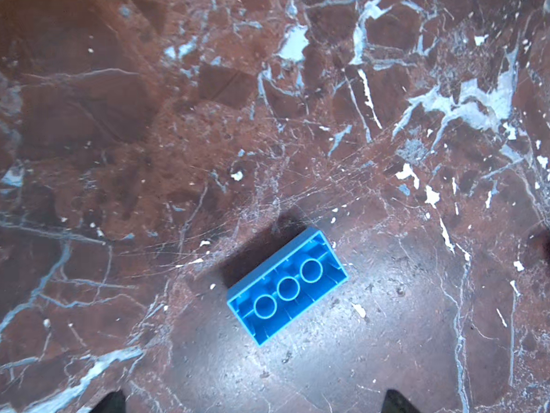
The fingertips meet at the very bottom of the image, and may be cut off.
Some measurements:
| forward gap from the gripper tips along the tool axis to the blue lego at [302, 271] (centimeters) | 9.0 |
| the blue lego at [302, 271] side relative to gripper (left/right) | right |
